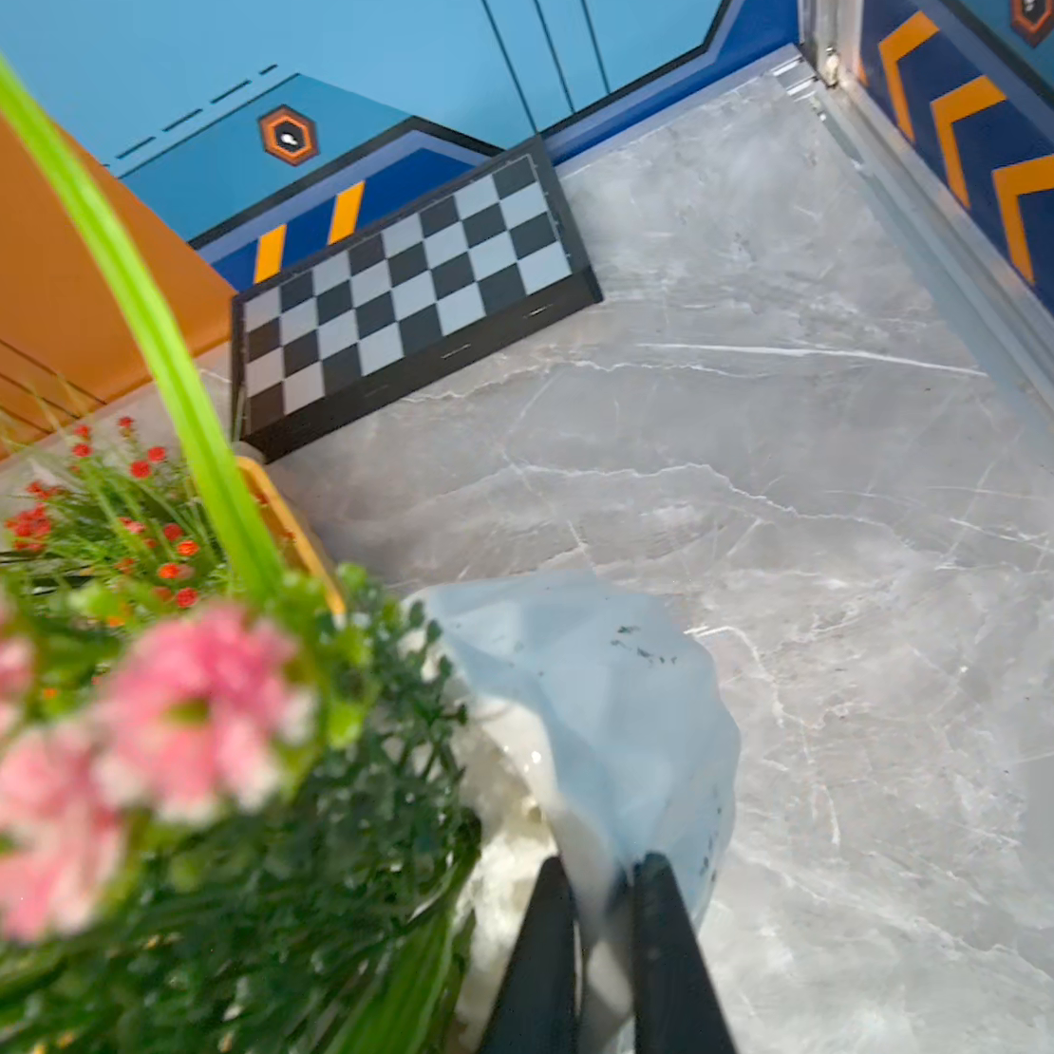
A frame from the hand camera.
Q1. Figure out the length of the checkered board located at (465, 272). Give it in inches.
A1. 12.3 inches

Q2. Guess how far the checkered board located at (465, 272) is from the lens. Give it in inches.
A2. 20.1 inches

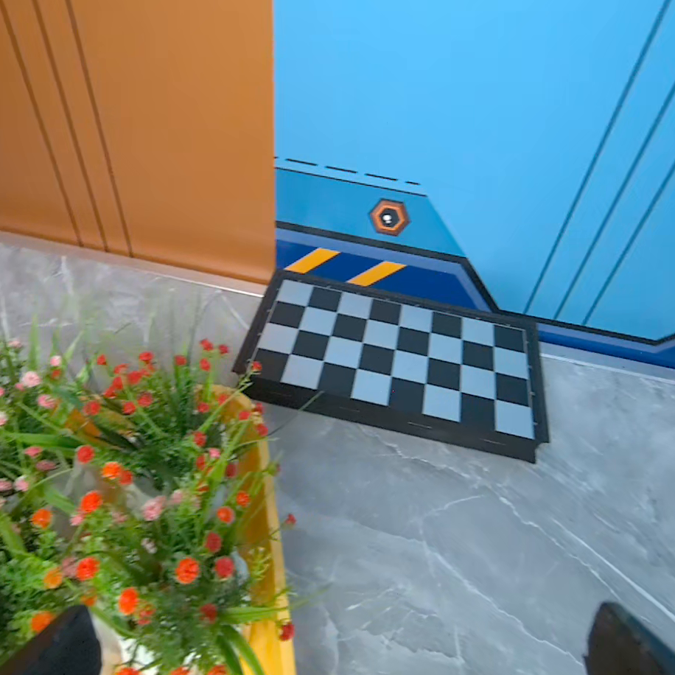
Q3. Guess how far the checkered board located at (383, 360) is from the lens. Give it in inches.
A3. 20.5 inches

